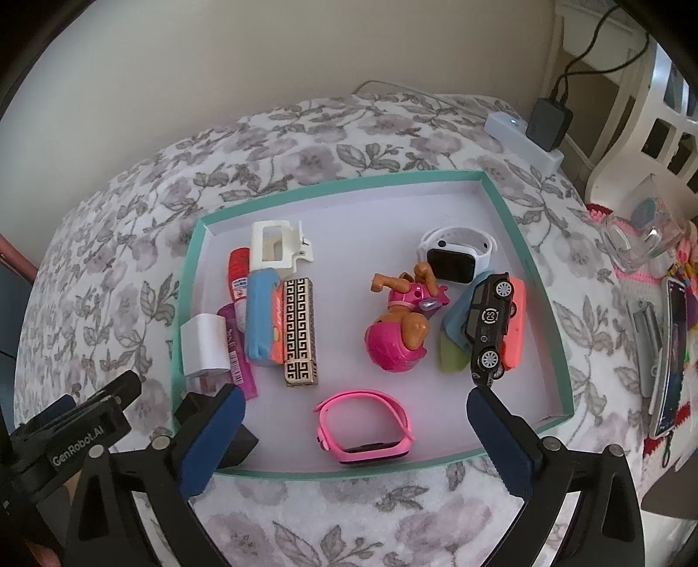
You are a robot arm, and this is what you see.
The surface at x=170, y=223 is further than the surface at x=554, y=412 by how much?
109 millimeters.
Judging from the image, how far is the surface at x=554, y=412 from the surface at x=283, y=213?
294 millimeters.
What's the distance from my viewpoint to the surface at x=326, y=386?
184 millimeters.
Please determine how far apart the surface at x=326, y=386 and the surface at x=170, y=223 are.
269 millimeters.
How far would I have to move to get from the surface at x=358, y=431 to the surface at x=429, y=421 in a straight line?
49 millimeters.
Which has the lower depth value, the surface at x=258, y=291 or the surface at x=283, y=213?
The surface at x=258, y=291.
